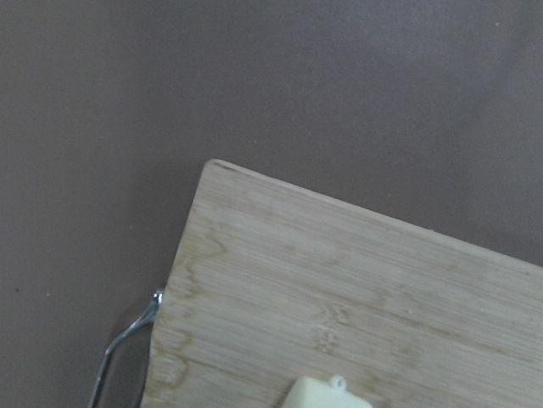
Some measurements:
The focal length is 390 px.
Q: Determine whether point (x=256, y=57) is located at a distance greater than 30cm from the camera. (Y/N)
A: N
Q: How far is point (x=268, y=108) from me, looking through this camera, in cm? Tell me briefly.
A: It's 17.9cm away.
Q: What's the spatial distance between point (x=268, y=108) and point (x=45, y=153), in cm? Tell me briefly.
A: Somewhere around 10.5cm.
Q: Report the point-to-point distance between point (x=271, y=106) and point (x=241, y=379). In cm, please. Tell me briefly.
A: It comes to 12.1cm.
